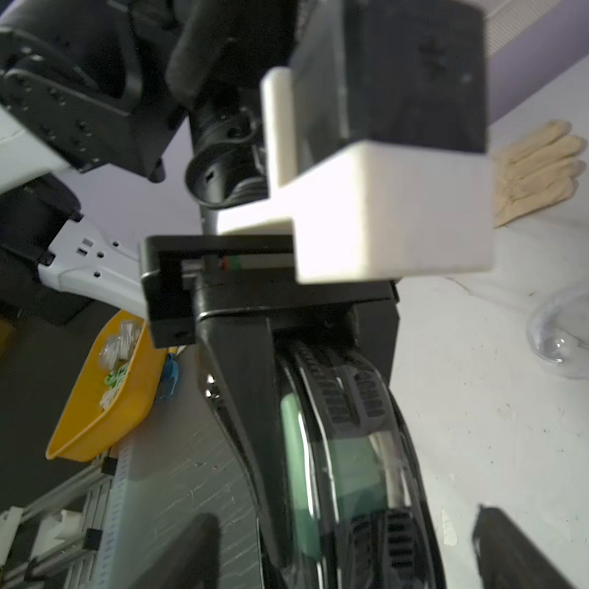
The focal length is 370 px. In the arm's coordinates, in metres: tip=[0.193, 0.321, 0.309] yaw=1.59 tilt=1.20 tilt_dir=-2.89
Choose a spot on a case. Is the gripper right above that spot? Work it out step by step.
Case: at (354, 559)
Spot straight below the gripper: (377, 544)
Gap right in the picture ≈ -0.007 m
Gap up in the picture ≈ -0.004 m
Picture right, in the arm's axes = (cos(yaw), sin(yaw)) = (cos(1.59), sin(1.59)) = (-0.019, 1.000)
Picture up, in the arm's axes = (-sin(yaw), cos(yaw)) = (-1.000, -0.019)
Move = gap right * picture right + gap up * picture up = -0.007 * (-0.019, 1.000) + (-0.004) * (-1.000, -0.019) = (0.004, -0.007) m
Target = tip + move = (0.193, 0.321) + (0.004, -0.007) = (0.197, 0.314) m
Distance to move = sqrt(0.004^2 + (-0.007)^2) = 0.008 m
Lined up (within 0.02 m)? 0.008 < 0.02, so yes
